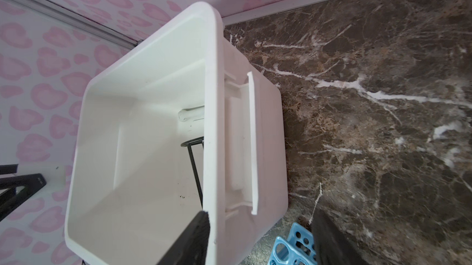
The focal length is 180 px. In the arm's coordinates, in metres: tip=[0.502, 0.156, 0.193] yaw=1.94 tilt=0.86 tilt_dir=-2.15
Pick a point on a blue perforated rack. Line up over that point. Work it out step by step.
Blue perforated rack: pixel (292, 264)
Going straight down, the gripper lands at: (333, 181)
Gap right in the picture ≈ -0.036 m
Gap up in the picture ≈ -0.076 m
Picture right, in the arm's axes = (cos(yaw), sin(yaw)) = (cos(1.94), sin(1.94)) = (-0.361, 0.933)
Picture up, in the arm's axes = (-sin(yaw), cos(yaw)) = (-0.933, -0.361)
Move = gap right × picture right + gap up × picture up = -0.036 × (-0.361, 0.933) + (-0.076) × (-0.933, -0.361) = (0.084, -0.006) m
New position = tip + move = (0.502, 0.156) + (0.084, -0.006) = (0.586, 0.150) m
Distance to move = √(0.084² + (-0.006)²) = 0.084 m
Lined up before moving (within 0.02 m)? 0.084 ≥ 0.02, so no
